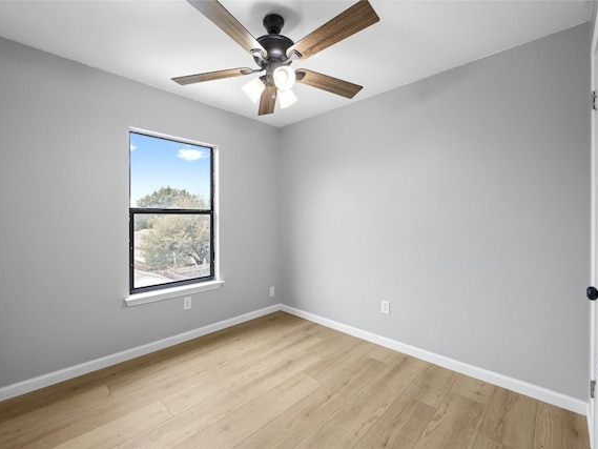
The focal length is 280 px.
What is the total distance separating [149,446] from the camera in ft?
4.98

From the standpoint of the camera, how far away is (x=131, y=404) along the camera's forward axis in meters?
1.85

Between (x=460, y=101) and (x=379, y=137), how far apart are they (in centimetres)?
71

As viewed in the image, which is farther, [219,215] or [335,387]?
[219,215]

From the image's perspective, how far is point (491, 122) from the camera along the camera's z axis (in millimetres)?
2210

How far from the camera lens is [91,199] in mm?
2218

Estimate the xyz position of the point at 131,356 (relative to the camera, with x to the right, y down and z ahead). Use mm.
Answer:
(-1490, 1177, 2431)

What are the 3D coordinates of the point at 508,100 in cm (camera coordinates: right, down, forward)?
(151, -90, 214)

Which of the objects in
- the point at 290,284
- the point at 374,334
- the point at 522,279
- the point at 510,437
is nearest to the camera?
the point at 510,437

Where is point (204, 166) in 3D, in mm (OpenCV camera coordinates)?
(-1052, -638, 3066)

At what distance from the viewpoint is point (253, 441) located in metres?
1.59

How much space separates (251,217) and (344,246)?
1166mm

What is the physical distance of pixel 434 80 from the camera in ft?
8.12

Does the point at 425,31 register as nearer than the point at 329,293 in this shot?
Yes

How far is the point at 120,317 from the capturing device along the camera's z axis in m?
2.38

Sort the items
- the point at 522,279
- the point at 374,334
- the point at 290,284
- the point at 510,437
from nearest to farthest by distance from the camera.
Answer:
the point at 510,437
the point at 522,279
the point at 374,334
the point at 290,284

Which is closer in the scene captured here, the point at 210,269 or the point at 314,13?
the point at 314,13

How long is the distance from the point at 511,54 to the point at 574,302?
175cm

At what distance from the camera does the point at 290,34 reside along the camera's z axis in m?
1.90

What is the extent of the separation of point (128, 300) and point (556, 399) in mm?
3272

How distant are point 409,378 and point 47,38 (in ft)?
11.9

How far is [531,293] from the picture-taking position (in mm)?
2070

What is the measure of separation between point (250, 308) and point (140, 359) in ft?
4.23
